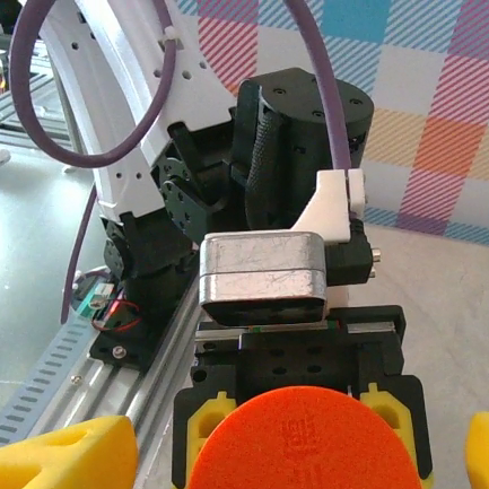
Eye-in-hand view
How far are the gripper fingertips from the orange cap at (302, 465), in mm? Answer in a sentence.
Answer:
The orange cap at (302, 465) lies roughly 5 mm from the fingertips.
